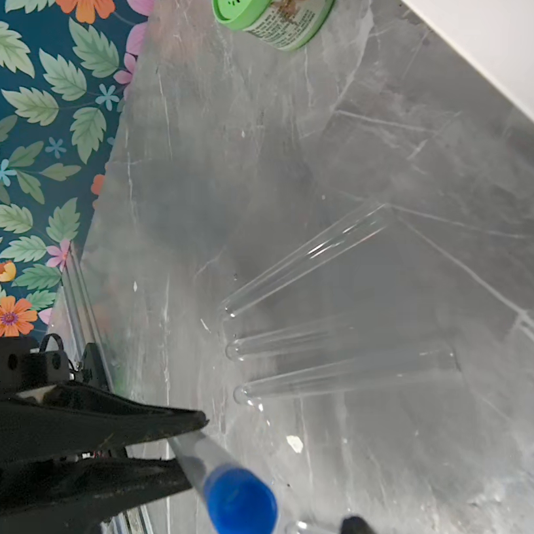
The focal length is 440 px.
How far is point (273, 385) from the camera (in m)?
0.277
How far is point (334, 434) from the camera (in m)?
0.233
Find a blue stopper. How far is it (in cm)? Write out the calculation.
Pixel: (249, 499)
Opposite edges: (212, 521), (271, 491)
Size in the image = sqrt((271 - 212)^2 + (521 - 491)^2) = 66 px
Real size: about 1.6 cm
Distance = focal length * real size / size in the image = 440 * 1.6 / 66 = 10.7 cm
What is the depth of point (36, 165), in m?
0.647
